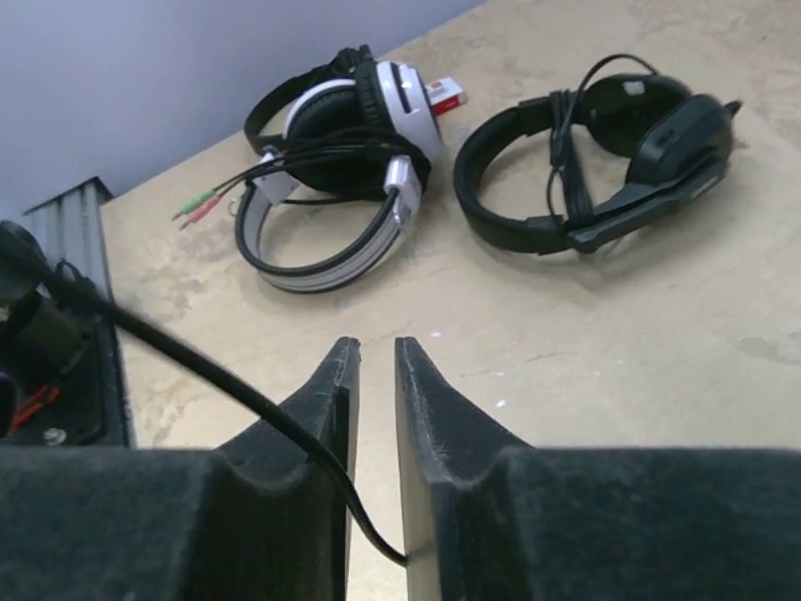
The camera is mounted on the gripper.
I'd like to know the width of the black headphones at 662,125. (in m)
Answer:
Approximately 0.176 metres.
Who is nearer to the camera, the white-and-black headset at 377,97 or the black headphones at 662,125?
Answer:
The black headphones is closest.
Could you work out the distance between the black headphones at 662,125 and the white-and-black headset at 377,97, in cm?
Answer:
Looks like 20.8 centimetres.
